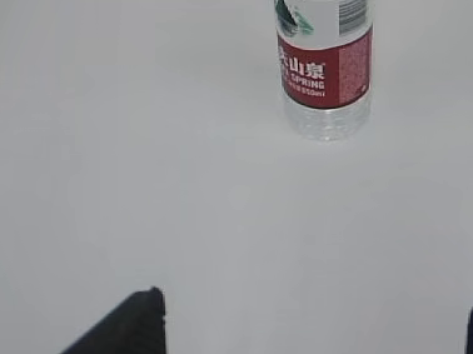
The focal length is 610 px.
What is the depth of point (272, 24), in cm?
52.0
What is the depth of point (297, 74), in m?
0.396
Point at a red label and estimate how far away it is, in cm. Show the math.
Location: (328, 79)
Endpoints: (282, 74), (369, 68)
Apparent span = √((369 - 282)² + (74 - 68)²) = 87 px
Actual span ≈ 5.7 cm
Depth = focal length · actual span / apparent span = 610 · 5.7 / 87 = 40.0 cm
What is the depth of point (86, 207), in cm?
40.9
